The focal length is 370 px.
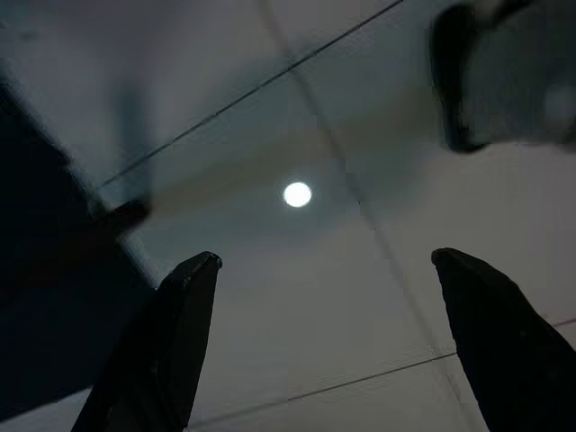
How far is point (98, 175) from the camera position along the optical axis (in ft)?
2.171

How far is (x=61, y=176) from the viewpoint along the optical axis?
66.5cm

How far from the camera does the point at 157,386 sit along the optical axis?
2.63 inches

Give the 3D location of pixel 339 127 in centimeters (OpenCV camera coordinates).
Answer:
(7.5, -13.5, 56.7)

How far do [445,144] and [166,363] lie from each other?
1.864 ft

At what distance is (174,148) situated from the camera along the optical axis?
2.028 ft

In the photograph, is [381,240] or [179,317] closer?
[179,317]

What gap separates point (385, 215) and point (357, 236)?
0.197ft

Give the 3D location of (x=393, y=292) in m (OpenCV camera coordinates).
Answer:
(0.187, 0.141, 0.668)

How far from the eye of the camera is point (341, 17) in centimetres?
51.7

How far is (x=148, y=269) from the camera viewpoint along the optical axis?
2.322 feet

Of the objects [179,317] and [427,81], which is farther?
[427,81]

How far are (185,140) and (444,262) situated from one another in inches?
22.22

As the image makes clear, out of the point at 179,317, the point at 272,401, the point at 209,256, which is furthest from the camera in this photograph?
the point at 272,401

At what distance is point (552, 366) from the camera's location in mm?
65

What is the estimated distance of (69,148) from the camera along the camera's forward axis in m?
0.648

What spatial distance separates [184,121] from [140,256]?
27.4 cm

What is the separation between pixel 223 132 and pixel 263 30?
16.6 centimetres

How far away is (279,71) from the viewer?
0.560 meters

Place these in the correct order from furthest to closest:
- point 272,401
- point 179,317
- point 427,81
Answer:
point 272,401 → point 427,81 → point 179,317

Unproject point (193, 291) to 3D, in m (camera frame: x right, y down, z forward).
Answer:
(-0.023, 0.018, 0.086)

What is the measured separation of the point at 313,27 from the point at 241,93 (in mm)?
145
